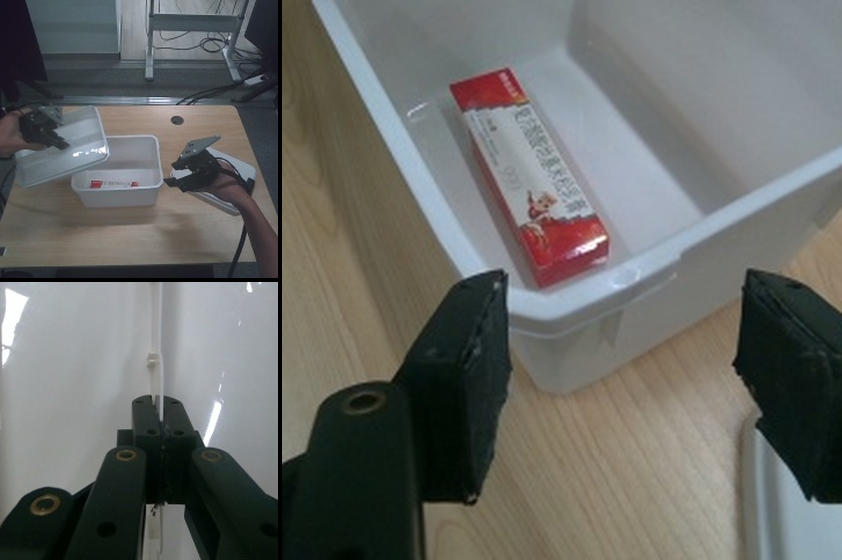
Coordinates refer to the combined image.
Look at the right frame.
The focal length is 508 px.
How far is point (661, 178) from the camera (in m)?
0.306
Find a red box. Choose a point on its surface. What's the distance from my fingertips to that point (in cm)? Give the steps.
Where the fingertips would meet: at (621, 318), depth ≈ 11.2 cm
Red box: at (528, 175), depth ≈ 27.7 cm
Forward = object depth − fingertip depth = 27.7 − 11.2 = 16.5 cm
Right of the fingertips ≈ -3.8 cm
Down from the fingertips ≈ -6.6 cm
Straight-line distance = √(forward² + right² + down²) = √(16.5² + (-3.8)² + (-6.6)²) = 18.2 cm
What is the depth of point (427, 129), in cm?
32.4
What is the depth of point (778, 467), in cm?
20.8
